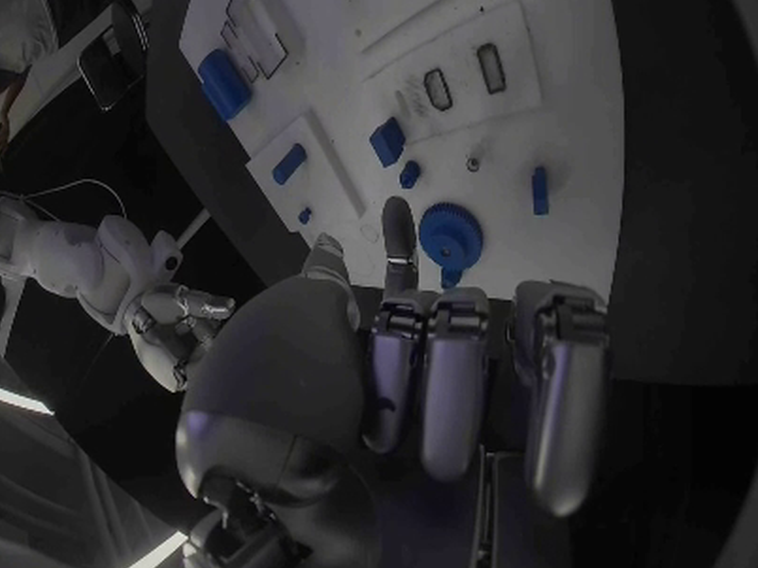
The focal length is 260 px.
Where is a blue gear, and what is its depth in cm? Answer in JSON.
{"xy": [449, 234], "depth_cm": 19.7}
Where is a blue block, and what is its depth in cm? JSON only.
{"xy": [387, 140], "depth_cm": 16.5}
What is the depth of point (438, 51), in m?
0.127
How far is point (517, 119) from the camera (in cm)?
13.0
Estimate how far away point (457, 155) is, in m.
0.171
